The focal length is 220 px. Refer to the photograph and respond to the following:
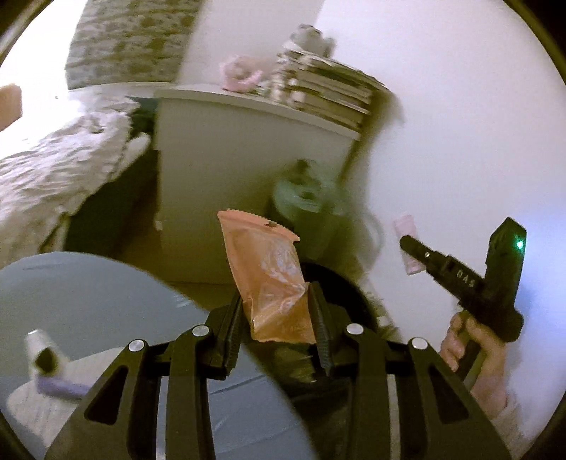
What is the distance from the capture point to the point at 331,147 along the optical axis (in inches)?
23.68

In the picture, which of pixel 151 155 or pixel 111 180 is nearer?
pixel 111 180

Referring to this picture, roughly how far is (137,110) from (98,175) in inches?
29.19

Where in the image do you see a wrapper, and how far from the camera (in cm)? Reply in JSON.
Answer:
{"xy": [271, 272], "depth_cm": 11.4}

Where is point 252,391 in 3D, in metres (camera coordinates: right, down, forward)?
(-0.027, 0.158, 0.182)

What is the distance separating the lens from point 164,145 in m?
0.496

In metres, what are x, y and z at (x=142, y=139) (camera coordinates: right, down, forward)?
(-0.733, -0.520, 0.920)

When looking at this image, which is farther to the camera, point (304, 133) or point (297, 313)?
point (304, 133)

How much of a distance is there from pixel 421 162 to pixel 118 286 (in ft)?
2.023

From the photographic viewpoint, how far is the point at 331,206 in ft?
1.547

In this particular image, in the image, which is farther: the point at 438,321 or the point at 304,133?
the point at 304,133

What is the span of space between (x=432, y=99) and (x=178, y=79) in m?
1.634

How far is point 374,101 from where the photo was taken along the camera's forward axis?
554 millimetres

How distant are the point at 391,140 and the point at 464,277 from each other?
1.611 ft

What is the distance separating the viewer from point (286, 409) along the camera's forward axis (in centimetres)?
17.3

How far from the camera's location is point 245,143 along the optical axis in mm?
545

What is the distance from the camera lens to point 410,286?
16.37 inches

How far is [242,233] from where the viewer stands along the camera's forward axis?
4.69 inches
